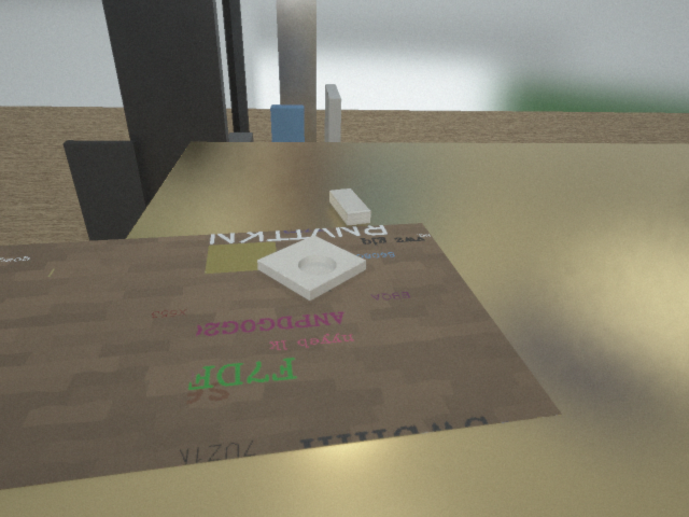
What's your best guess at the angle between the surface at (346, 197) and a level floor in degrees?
roughly 1 deg

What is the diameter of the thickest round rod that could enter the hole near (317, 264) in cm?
roughly 3.0 centimetres

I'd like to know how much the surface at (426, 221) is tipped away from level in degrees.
roughly 1 deg

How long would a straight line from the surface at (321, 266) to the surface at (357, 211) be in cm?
roughly 8.9 centimetres

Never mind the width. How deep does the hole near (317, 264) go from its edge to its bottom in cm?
roughly 0.7 centimetres

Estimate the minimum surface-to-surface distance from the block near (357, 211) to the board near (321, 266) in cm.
roughly 4.7 centimetres

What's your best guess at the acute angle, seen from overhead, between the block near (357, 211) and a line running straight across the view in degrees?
roughly 72 deg

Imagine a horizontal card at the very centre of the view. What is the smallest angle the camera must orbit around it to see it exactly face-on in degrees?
roughly 60 deg

